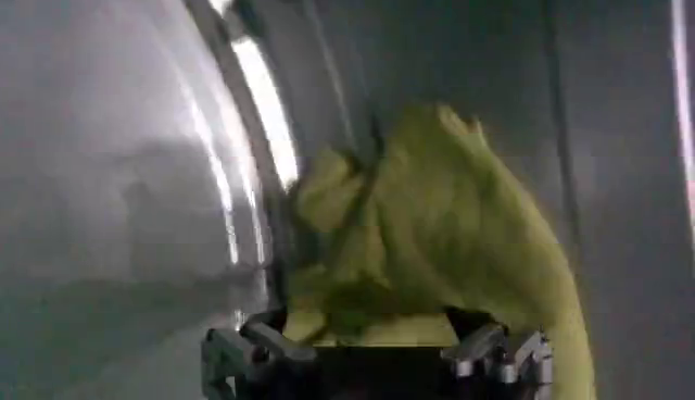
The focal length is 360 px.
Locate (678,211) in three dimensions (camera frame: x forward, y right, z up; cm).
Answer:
(21.2, 19.8, -0.7)

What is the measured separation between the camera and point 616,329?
228 mm

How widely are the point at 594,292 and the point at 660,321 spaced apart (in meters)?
0.035

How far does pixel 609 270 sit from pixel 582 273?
15 mm

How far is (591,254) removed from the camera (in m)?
0.235

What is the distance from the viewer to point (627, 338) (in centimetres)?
22.5

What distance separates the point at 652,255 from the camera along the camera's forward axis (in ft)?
0.715

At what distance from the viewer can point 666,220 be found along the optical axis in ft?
0.703

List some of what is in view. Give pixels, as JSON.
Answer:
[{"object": "clothes", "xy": [436, 239]}]

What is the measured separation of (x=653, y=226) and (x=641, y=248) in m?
0.015

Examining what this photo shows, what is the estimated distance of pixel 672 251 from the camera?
21.3 cm

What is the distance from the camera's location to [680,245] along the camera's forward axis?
0.695 ft

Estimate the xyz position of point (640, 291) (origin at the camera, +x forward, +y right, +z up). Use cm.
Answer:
(22.1, 18.4, -5.7)

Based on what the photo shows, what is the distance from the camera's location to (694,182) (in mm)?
207
